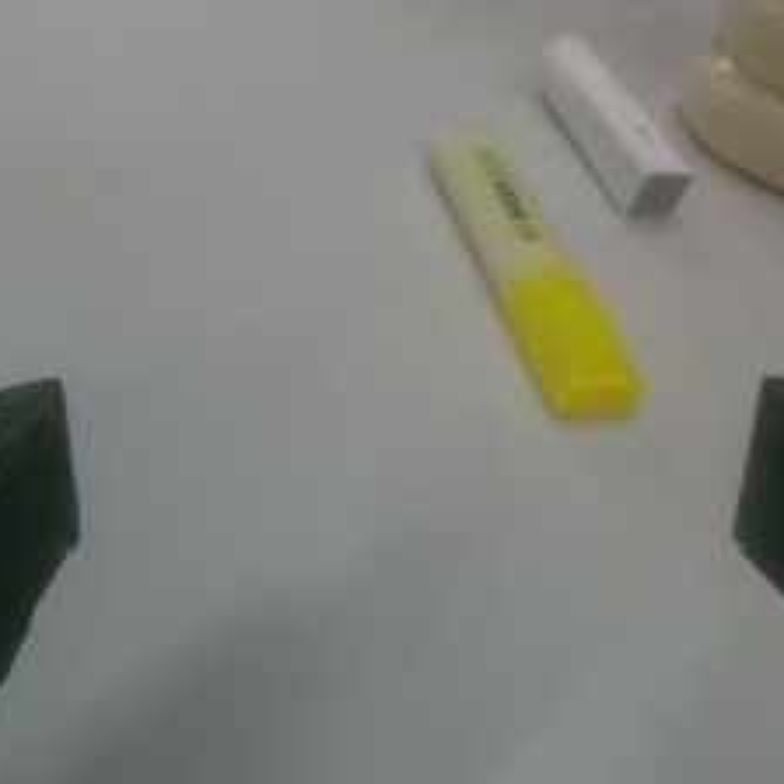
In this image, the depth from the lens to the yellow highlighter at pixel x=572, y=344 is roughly 18.9 cm.
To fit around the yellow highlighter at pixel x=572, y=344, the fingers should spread 2.2 cm.
